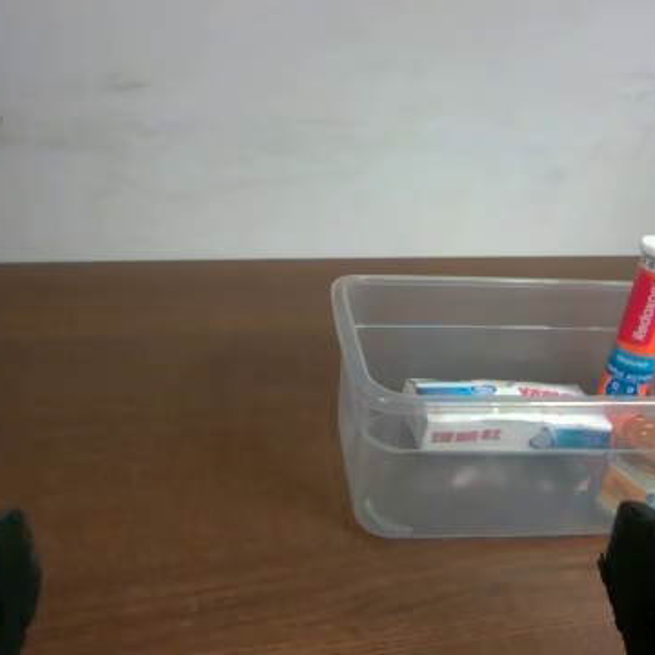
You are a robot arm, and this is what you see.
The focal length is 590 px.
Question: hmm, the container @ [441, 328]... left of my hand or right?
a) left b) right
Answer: b)

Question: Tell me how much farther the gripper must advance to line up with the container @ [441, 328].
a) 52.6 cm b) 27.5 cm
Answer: b)

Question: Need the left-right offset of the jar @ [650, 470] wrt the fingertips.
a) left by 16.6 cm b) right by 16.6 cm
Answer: b)

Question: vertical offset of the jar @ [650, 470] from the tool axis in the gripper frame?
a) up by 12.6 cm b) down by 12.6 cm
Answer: b)

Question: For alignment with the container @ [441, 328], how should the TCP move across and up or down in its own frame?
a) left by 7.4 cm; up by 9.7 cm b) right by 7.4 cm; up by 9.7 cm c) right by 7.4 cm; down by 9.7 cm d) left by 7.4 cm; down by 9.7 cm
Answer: c)

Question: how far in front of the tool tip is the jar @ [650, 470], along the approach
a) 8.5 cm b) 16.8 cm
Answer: b)

